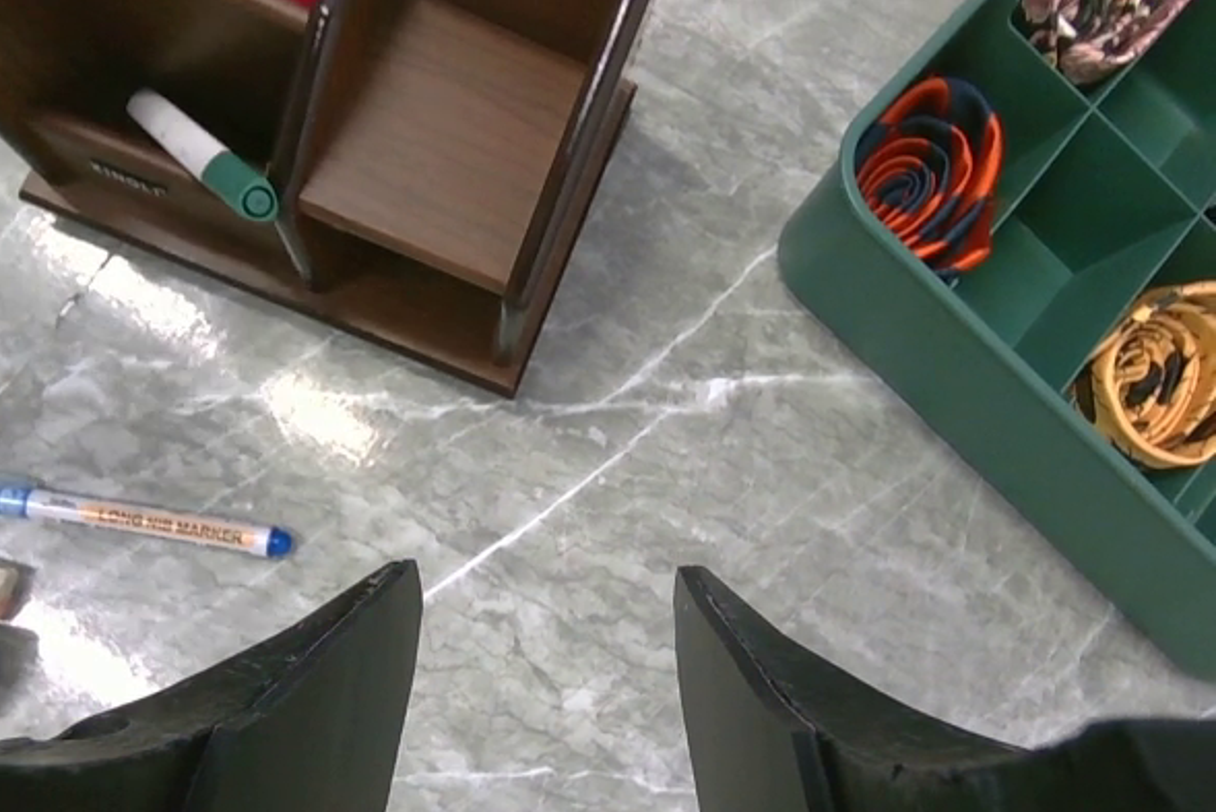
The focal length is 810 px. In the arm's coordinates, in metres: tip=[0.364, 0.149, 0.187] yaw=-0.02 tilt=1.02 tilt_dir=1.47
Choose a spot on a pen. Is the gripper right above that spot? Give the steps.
Pen: at (3, 494)
Where the gripper would land: (499, 590)
Offset right in the image ≈ -0.180 m
Offset up in the image ≈ 0.032 m
Image right, in the arm's axes = (cos(yaw), sin(yaw)) = (cos(-0.02), sin(-0.02)) = (1.000, -0.020)
Image up, in the arm's axes = (-sin(yaw), cos(yaw)) = (0.020, 1.000)
Move = offset right × image right + offset up × image up = -0.180 × (1.000, -0.020) + 0.032 × (0.020, 1.000) = (-0.179, 0.036) m
New position = tip + move = (0.364, 0.149) + (-0.179, 0.036) = (0.185, 0.185) m
Distance to move = √((-0.179)² + 0.036²) = 0.183 m
Lined up (within 0.02 m)? 0.183 ≥ 0.02, so no
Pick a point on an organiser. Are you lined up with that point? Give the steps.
Organiser: at (428, 129)
Where the gripper would land: (499, 590)
Offset right in the image ≈ -0.029 m
Offset up in the image ≈ 0.139 m
Image right, in the arm's axes = (cos(yaw), sin(yaw)) = (cos(-0.02), sin(-0.02)) = (1.000, -0.020)
Image up, in the arm's axes = (-sin(yaw), cos(yaw)) = (0.020, 1.000)
Move = offset right × image right + offset up × image up = -0.029 × (1.000, -0.020) + 0.139 × (0.020, 1.000) = (-0.026, 0.140) m
New position = tip + move = (0.364, 0.149) + (-0.026, 0.140) = (0.338, 0.289) m
Distance to move = √((-0.026)² + 0.140²) = 0.142 m
Lined up (within 0.02 m)? 0.142 ≥ 0.02, so no
